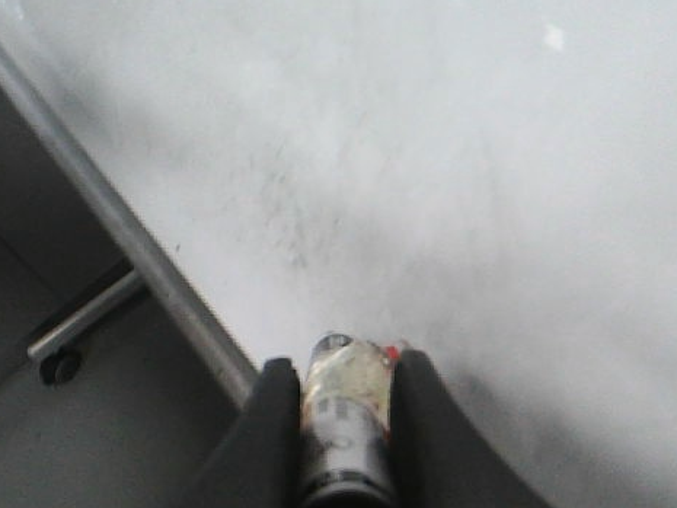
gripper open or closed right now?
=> It looks closed around a pale cylindrical object, with a dark finger on each side.
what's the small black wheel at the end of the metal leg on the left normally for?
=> It lets the stand roll across the floor.
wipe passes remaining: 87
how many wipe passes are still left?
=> There are 87 wipe passes left.
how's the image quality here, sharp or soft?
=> It's soft and grainy, with little fine detail visible.
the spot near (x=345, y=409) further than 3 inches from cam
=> Yes
